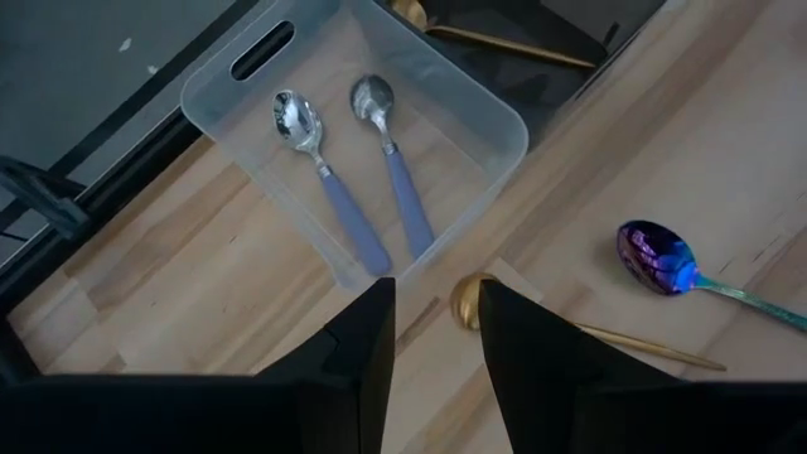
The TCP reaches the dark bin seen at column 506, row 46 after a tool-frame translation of 7.0 cm to the right, 8.4 cm up and 26.7 cm forward.
